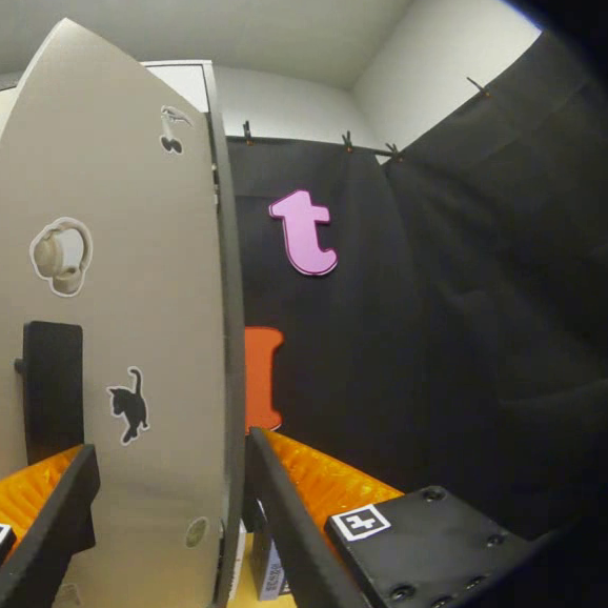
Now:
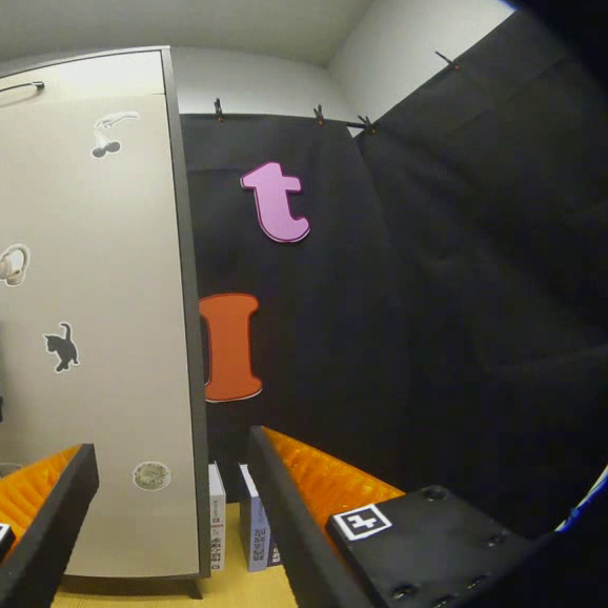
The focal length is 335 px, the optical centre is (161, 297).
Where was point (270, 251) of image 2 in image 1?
[297, 284]
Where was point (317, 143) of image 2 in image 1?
[345, 171]
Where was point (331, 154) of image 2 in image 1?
[359, 182]
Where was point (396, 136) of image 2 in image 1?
[423, 165]
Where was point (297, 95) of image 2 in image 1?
[322, 120]
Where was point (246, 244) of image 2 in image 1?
[272, 276]
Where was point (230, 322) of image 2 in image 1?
[253, 355]
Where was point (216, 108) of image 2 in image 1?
[244, 131]
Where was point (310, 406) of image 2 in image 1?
[328, 442]
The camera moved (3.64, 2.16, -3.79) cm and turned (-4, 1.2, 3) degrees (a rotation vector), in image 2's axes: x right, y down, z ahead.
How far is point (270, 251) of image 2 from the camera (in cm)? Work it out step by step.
Same point in image 1: (297, 284)
Lens distortion: too large to triangulate
Depth ≈ 84.3 cm
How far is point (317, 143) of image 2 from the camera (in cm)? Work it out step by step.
Same point in image 1: (345, 171)
Lens distortion: too large to triangulate
Depth ≈ 90.1 cm
